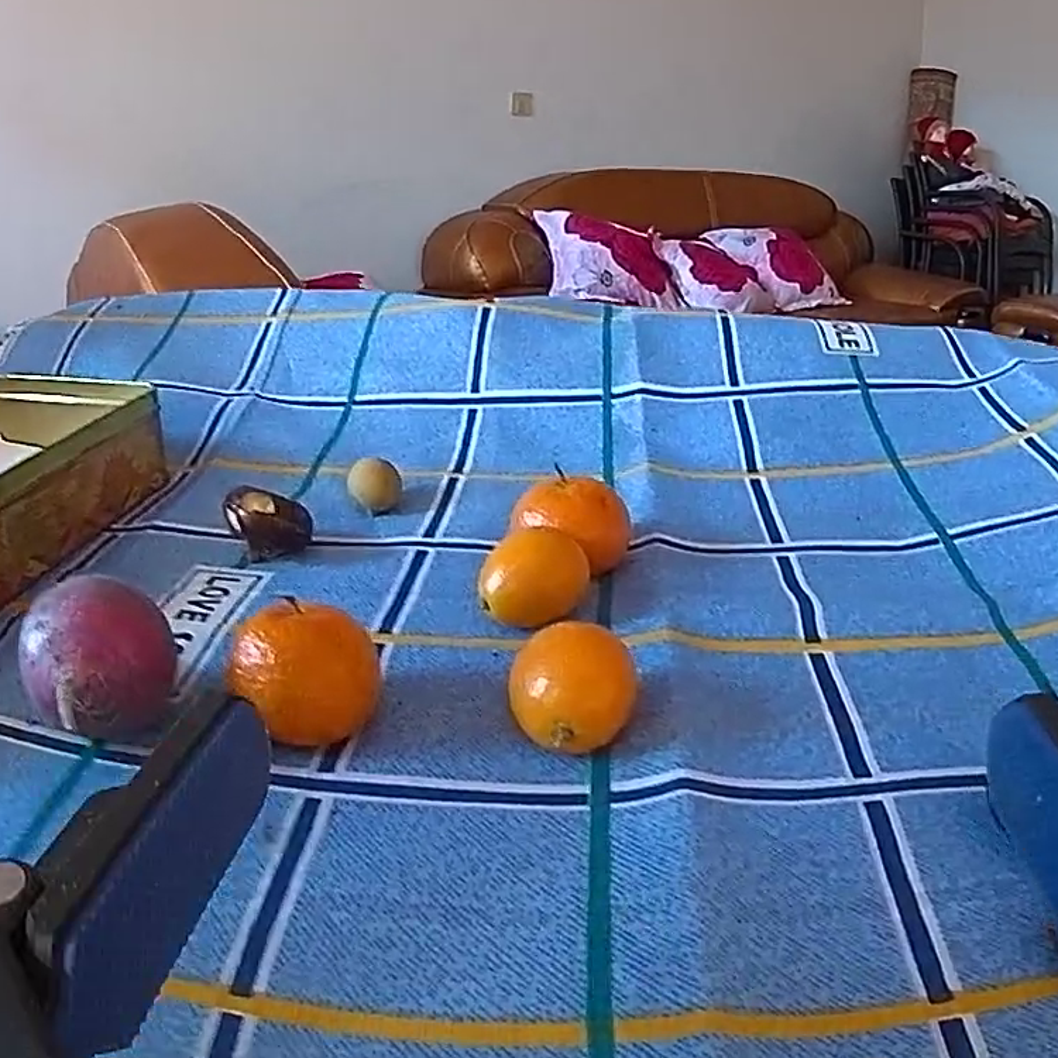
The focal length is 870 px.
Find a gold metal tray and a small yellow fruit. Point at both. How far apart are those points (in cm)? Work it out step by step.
Gold metal tray: at (95, 435), depth ≈ 35.6 cm
Small yellow fruit: at (533, 574), depth ≈ 30.4 cm
Gap across the image ≈ 22.5 cm
Depth gap = 35.6 - 30.4 = 5.2 cm
Total distance = √(gap across the image² + depth gap²) = √(22.5² + 5.2²) = 23.1 cm
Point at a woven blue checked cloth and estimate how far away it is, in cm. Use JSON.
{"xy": [730, 1002], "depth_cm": 15.8}
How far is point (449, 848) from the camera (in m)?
0.203
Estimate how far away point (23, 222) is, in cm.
206.0
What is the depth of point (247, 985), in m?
0.151
